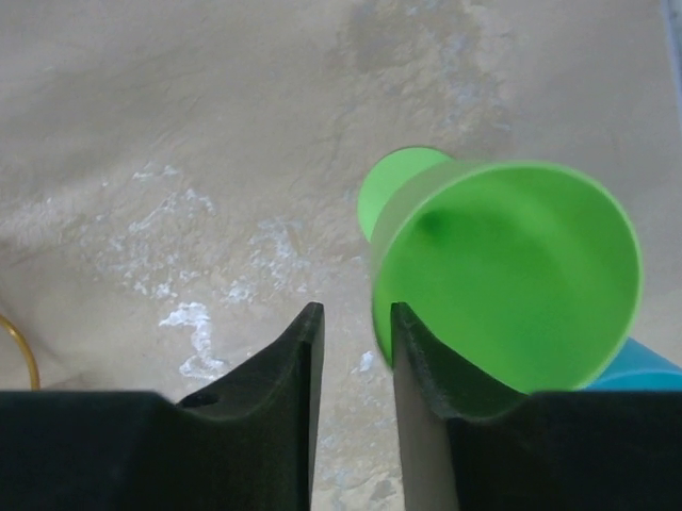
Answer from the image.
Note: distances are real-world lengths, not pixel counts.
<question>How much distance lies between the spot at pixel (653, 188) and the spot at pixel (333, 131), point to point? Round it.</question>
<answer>about 22 cm</answer>
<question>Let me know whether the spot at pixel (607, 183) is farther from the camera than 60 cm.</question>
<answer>nope</answer>
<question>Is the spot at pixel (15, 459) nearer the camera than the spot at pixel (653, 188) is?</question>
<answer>yep</answer>
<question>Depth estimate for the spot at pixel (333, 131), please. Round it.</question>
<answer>about 28 cm</answer>
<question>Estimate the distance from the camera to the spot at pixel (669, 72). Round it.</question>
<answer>about 28 cm</answer>
